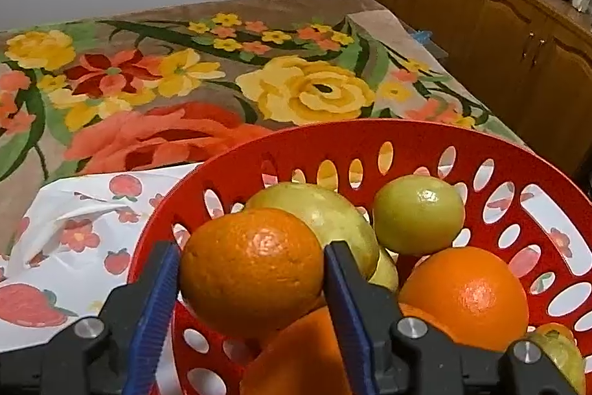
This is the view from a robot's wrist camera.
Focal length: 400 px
**Question:** If someone wrongly assumed the small orange at (252, 266) and the yellow fruit at (418, 213) were equally far from the camera, would they overestimate or underestimate how big the yellow fruit at (418, 213) is compared with the small orange at (252, 266)?
**Answer:** Underestimate.

**Question:** The yellow fruit at (418, 213) gets reached by a sideways scan starting at the image centre if the scan goes which way, left or right?
**Answer:** Right.

**Question:** To look directly at the yellow fruit at (418, 213), should a person facing the camera head-on turn left or right?
**Answer:** Left.

**Question:** Would the yellow fruit at (418, 213) need a longer hook than the small orange at (252, 266) to pull it in to the camera?
**Answer:** Yes.

